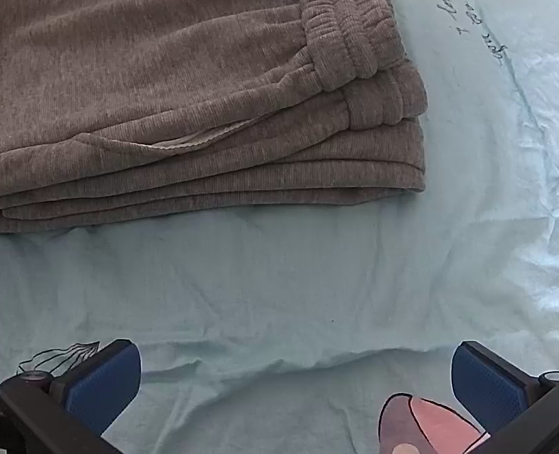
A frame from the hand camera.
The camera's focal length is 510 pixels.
How far are the surface at (531, 259) and the surface at (222, 174) from each other? Reply in plain English.
Answer:
I'd say 0.214m.
What's the distance from my viewpoint to the surface at (531, 259)? Reply in plain English.
Answer:
0.322m from the camera.
What's the depth to the surface at (222, 174)? Reply in plain English.
Answer:
Estimated at 0.299m.
Looking at this photo, what's the depth of the surface at (9, 100)? Reply in plain English.
Answer:
Approximately 0.299m.
